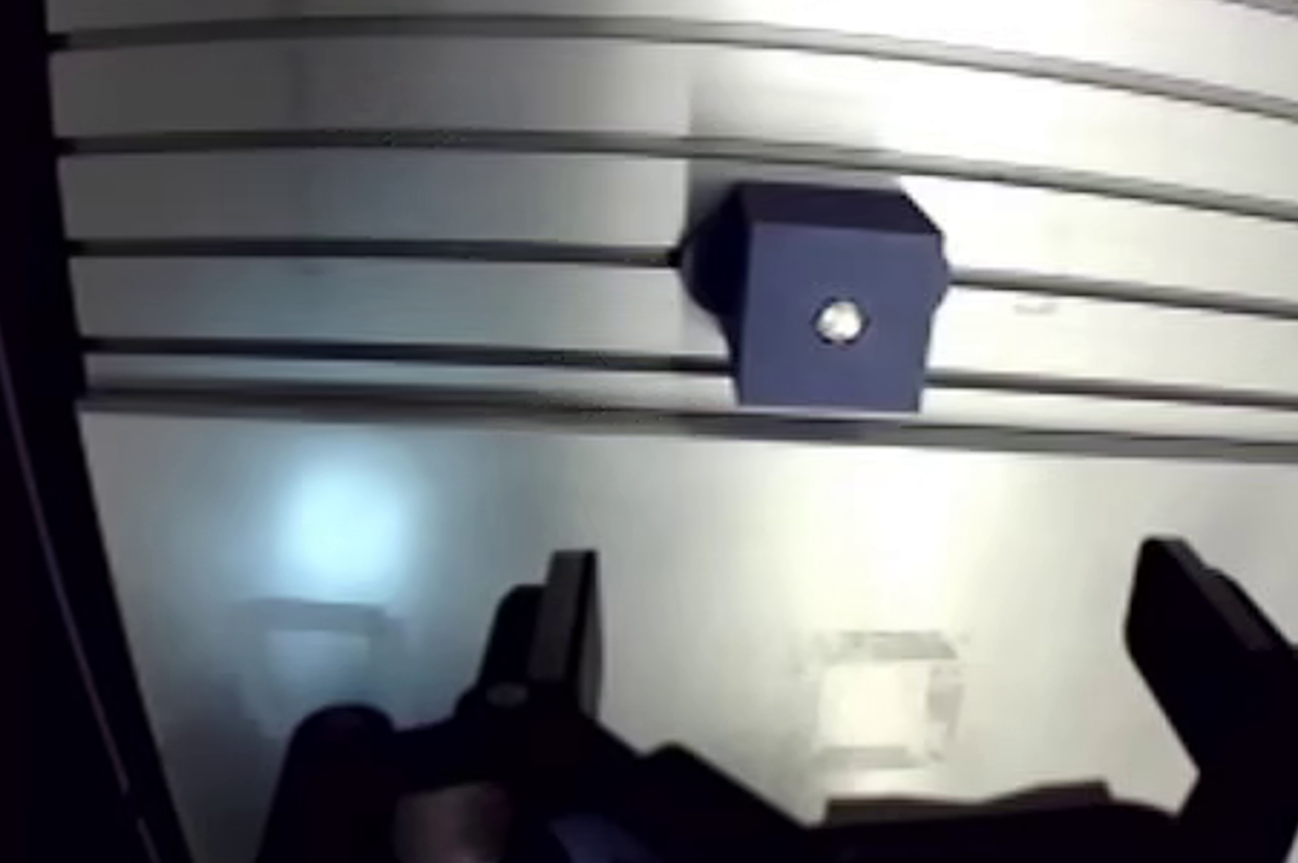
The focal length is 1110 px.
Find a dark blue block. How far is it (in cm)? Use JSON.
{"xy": [801, 248], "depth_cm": 40.8}
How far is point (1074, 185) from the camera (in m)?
0.470
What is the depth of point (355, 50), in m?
0.432
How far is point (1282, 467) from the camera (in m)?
0.518
